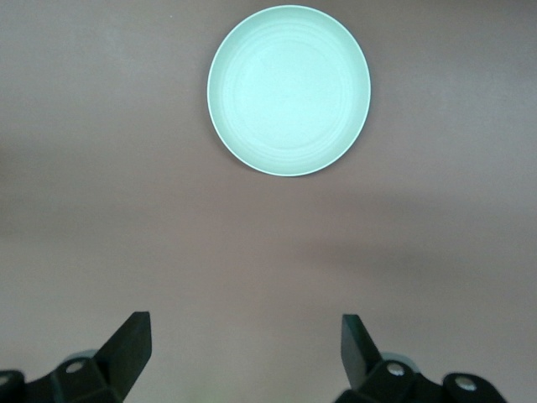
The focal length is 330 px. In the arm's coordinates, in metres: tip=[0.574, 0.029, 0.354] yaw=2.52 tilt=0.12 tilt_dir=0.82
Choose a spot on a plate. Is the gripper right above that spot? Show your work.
Plate: at (289, 83)
Going straight down, the gripper lands at: (264, 187)
Gap right in the image ≈ 0.039 m
Gap up in the image ≈ 0.152 m
Image right, in the arm's axes = (cos(yaw), sin(yaw)) = (cos(2.52), sin(2.52)) = (-0.813, 0.582)
Image up, in the arm's axes = (-sin(yaw), cos(yaw)) = (-0.582, -0.813)
Move = gap right × image right + gap up × image up = 0.039 × (-0.813, 0.582) + 0.152 × (-0.582, -0.813) = (-0.120, -0.101) m
New position = tip + move = (0.574, 0.029) + (-0.120, -0.101) = (0.454, -0.072) m
Distance to move = √((-0.120)² + (-0.101)²) = 0.157 m
Lined up (within 0.02 m)? 0.157 ≥ 0.02, so no
